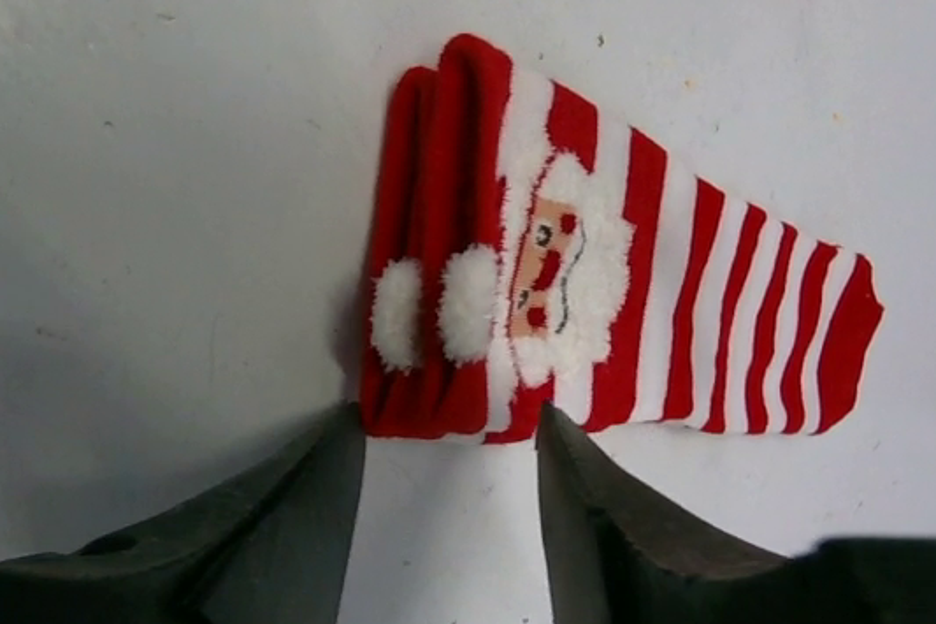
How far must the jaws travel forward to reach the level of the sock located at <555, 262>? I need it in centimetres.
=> roughly 3.9 centimetres
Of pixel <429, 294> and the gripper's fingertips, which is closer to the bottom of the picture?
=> the gripper's fingertips
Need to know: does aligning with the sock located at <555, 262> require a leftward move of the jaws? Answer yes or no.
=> no
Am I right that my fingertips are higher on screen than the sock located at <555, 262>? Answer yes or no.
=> no
